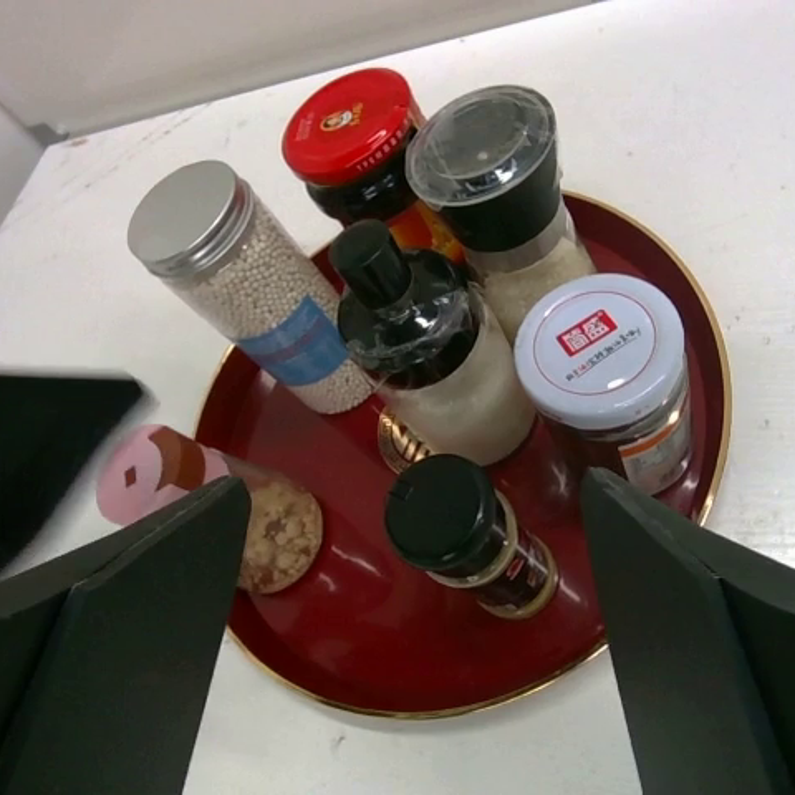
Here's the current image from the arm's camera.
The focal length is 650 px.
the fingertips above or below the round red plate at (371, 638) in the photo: above
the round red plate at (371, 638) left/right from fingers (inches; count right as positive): -1.0
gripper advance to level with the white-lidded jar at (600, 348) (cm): 8.5
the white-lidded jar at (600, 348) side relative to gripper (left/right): right
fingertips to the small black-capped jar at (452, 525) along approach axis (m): 0.026
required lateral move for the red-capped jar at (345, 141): left
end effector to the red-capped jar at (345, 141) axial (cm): 18.9
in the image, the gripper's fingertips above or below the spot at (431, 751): above
